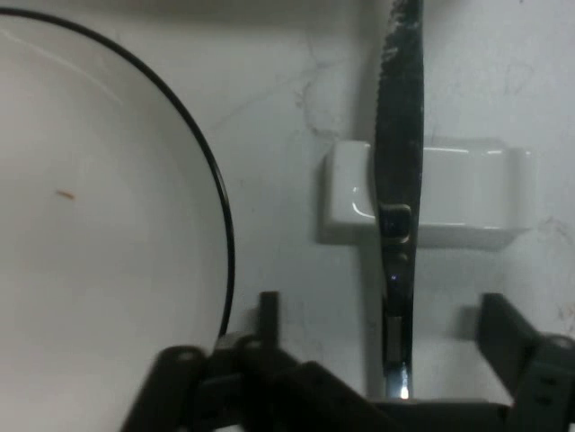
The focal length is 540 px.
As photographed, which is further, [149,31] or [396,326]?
[149,31]

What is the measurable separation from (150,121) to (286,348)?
0.10 metres

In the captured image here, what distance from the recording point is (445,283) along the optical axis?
0.665 feet

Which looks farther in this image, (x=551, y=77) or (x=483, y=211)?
(x=551, y=77)

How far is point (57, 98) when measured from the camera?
211mm

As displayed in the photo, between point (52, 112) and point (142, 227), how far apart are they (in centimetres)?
5.7

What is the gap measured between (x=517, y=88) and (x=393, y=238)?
80mm

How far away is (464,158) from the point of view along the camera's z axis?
7.57 inches

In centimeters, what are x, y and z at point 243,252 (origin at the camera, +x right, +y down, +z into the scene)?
(-1.7, 1.4, 20.6)

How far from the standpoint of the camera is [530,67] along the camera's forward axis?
21.3 centimetres

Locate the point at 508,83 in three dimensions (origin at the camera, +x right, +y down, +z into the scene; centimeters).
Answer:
(8.5, -5.1, 21.2)

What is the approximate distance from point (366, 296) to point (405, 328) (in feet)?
0.06

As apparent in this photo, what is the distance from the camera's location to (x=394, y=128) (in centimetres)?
19.0

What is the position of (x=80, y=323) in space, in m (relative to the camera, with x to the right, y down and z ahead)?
(-0.076, 0.040, 0.201)

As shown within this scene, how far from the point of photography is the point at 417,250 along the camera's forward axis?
20.5 centimetres

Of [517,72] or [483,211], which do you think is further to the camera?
[517,72]

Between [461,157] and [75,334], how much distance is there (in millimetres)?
153

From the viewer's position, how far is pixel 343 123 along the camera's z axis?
21.1 centimetres

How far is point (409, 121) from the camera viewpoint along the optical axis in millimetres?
189

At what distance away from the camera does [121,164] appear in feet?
0.68
